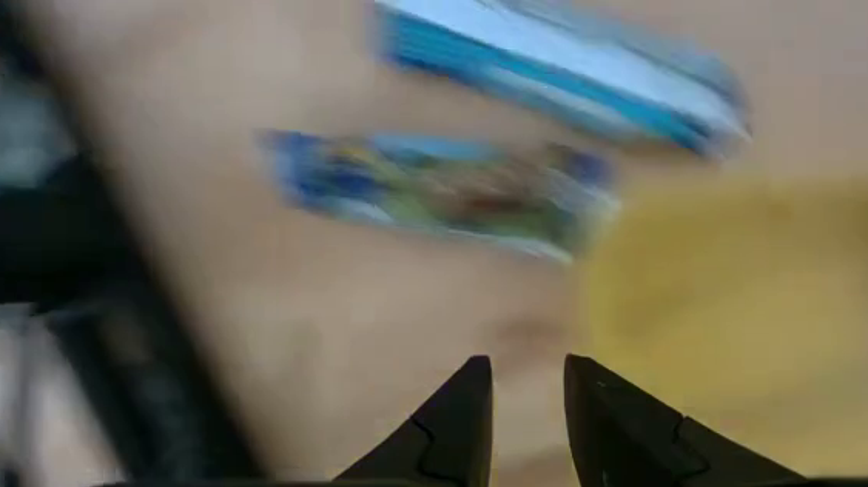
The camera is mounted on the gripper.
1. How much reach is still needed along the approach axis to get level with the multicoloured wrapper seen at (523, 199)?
Looks like 0.098 m.
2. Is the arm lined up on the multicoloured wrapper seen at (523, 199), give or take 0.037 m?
yes
